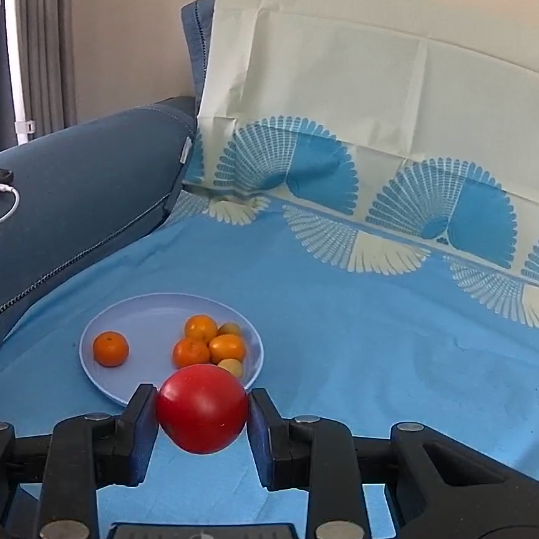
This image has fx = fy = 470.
Camera depth of the red tomato @ (x=203, y=405) relative to the pale blue plate @ (x=151, y=321): closer.
The direction the pale blue plate @ (x=151, y=321) must move sideways to be horizontally centred in the image is right.
